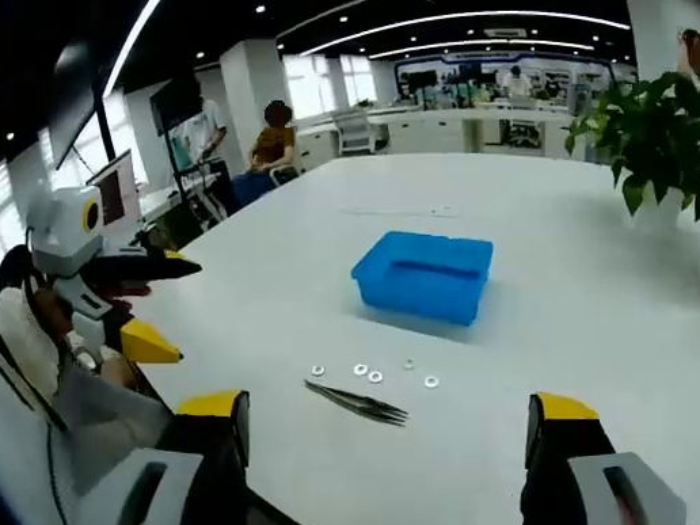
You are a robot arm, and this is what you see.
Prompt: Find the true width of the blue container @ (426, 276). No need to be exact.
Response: 175 mm

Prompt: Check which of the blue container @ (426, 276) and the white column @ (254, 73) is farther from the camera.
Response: The white column

